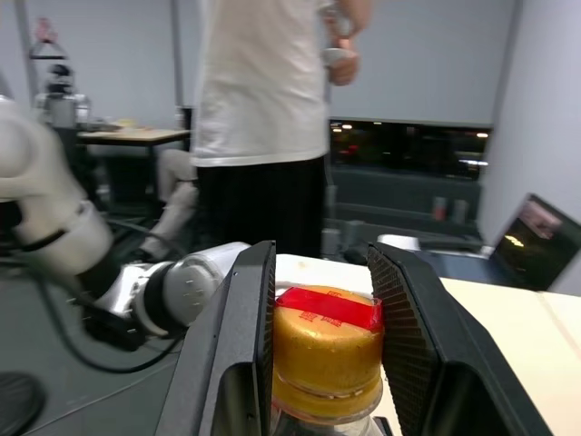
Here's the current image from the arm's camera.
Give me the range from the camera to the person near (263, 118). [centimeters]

Estimated at 84 centimeters.

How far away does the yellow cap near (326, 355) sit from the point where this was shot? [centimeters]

Estimated at 8 centimeters.

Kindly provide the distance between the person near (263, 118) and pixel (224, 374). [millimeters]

It's about 830 millimeters.

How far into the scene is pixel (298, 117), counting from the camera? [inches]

Roughly 34 inches.

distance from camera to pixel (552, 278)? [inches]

That's 32 inches.

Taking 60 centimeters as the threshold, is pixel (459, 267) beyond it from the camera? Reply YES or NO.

YES

